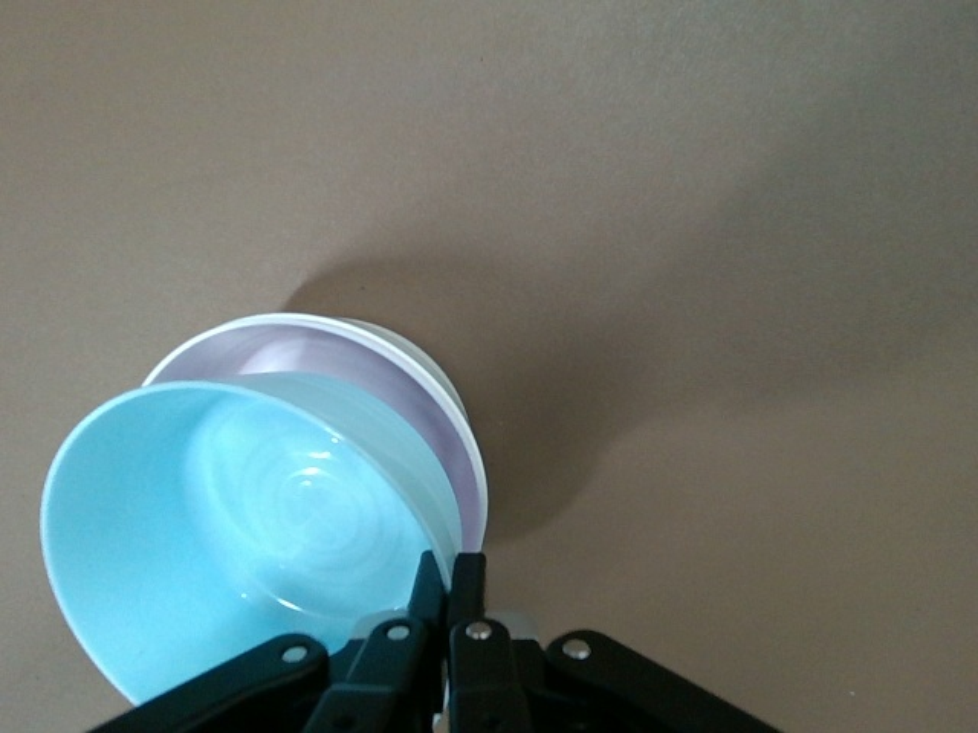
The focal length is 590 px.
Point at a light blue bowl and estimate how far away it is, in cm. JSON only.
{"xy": [229, 515], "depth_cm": 19.1}
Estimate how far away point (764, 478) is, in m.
0.22
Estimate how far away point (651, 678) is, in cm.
10.0
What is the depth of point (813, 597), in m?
0.23
